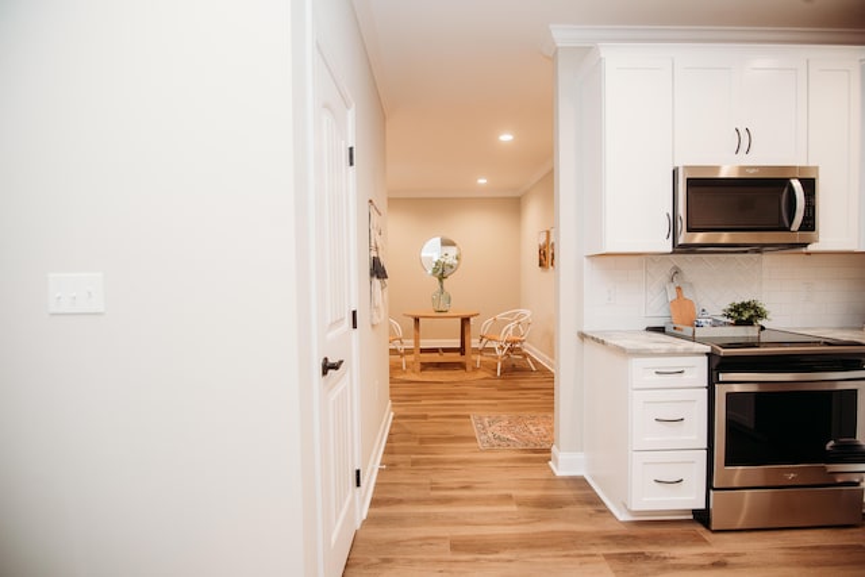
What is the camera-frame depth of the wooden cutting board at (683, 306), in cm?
268.9
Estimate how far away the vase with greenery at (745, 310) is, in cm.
256.6
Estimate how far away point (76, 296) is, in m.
1.34
